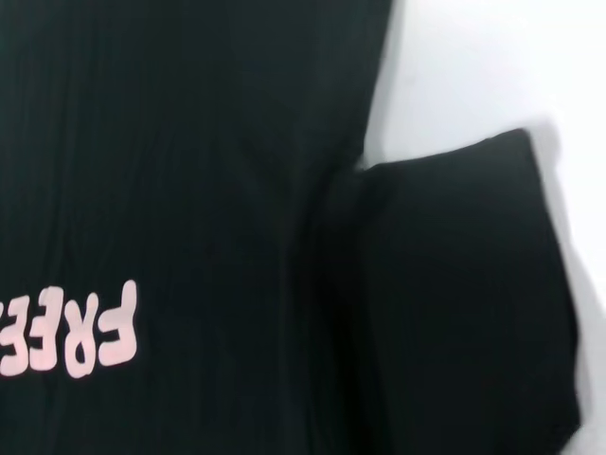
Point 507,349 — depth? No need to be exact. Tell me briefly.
The distance between the lens and point 507,349 is 21 centimeters.
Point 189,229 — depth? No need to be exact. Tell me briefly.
The distance between the lens and point 189,229 is 33 centimeters.
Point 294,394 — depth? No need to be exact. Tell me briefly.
The distance between the lens and point 294,394 is 25 centimeters.
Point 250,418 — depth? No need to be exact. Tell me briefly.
The distance between the lens and point 250,418 is 27 centimeters.
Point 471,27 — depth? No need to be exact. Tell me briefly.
The distance between the lens and point 471,27 is 25 centimeters.
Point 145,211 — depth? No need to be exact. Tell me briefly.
The distance between the lens and point 145,211 is 35 centimeters.
